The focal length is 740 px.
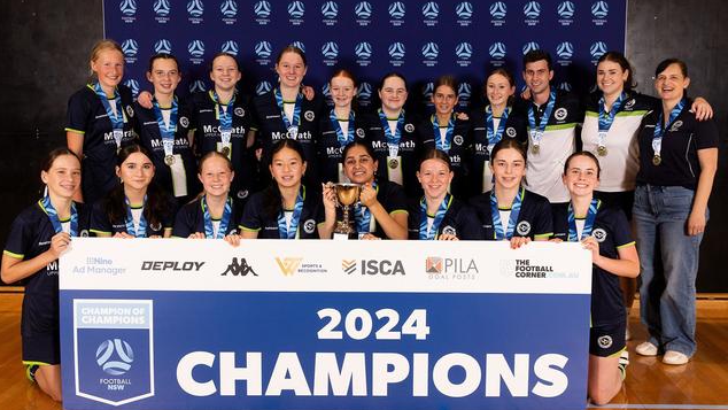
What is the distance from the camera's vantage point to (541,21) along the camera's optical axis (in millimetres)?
5922

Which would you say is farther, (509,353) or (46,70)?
(46,70)

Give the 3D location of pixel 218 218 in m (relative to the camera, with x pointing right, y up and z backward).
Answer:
(-0.84, -0.08, -4.27)

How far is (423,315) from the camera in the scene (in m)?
3.53

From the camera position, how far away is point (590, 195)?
3.95 m

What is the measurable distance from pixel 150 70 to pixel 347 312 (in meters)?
2.56

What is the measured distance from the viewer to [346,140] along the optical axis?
528 centimetres

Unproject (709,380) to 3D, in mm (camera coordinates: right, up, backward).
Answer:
(2020, -1028, -4328)

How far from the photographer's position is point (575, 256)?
11.5 feet

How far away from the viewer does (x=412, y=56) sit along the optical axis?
5.98 m

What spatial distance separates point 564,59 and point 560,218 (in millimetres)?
2331

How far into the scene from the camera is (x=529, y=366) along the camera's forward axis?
11.7 feet

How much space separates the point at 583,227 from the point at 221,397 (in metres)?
2.06

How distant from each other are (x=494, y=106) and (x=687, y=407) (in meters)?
2.32

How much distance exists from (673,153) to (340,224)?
87.1 inches

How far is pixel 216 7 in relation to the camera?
19.5 ft

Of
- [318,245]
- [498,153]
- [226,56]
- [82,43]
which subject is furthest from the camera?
[82,43]

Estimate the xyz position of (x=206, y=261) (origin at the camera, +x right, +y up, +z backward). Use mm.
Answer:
(-746, -266, -3501)

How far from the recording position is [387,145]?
5307 mm

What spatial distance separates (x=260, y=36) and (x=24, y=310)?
9.57 ft

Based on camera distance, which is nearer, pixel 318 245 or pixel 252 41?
pixel 318 245

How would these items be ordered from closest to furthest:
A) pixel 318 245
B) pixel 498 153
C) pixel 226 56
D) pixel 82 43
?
pixel 318 245 < pixel 498 153 < pixel 226 56 < pixel 82 43

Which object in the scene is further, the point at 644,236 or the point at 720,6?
the point at 720,6
